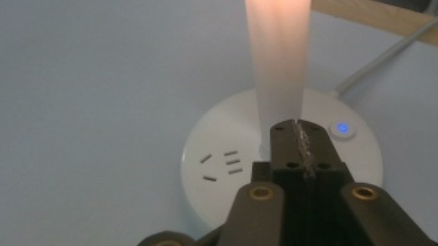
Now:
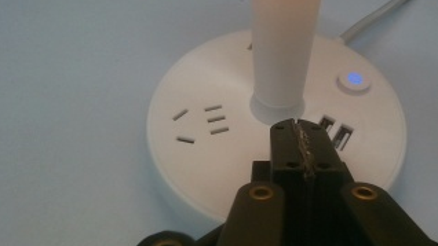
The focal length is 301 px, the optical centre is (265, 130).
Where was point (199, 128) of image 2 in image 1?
[220, 169]
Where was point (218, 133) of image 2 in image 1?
[234, 173]
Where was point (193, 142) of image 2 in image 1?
[215, 180]
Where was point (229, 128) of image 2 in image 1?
[242, 169]
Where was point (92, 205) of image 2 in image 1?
[138, 228]
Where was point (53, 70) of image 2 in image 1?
[106, 119]
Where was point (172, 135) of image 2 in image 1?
[200, 174]
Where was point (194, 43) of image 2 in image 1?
[217, 94]
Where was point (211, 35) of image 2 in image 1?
[230, 87]
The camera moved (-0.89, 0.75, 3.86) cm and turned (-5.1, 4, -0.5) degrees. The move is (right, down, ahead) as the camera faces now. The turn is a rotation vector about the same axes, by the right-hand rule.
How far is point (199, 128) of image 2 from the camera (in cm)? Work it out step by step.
In image 1: (220, 169)
Lens distortion: small
Corrected for the turn = (220, 169) rotated by (5.1, -4, 0.5) degrees = (198, 142)
Shift in y = 142 - 128 = 14 px
Pixels from centre = 142 - 130 = 12 px
Depth = (focal length * move down - pixels from centre * move ahead) / shift = (301 * 0.75 - 12 * 3.86) / 14 = (225.75 - 46.32) / 14 = 179.43 / 14 = 12.8 cm
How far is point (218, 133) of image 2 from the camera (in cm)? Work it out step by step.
In image 1: (234, 173)
Lens distortion: small
Corrected for the turn = (234, 173) rotated by (5.1, -4, 0.5) degrees = (213, 146)
Shift in y = 146 - 133 = 13 px
Pixels from centre = 146 - 130 = 16 px
Depth = (focal length * move down - pixels from centre * move ahead) / shift = (301 * 0.75 - 16 * 3.86) / 13 = (225.75 - 61.76) / 13 = 163.99 / 13 = 12.6 cm
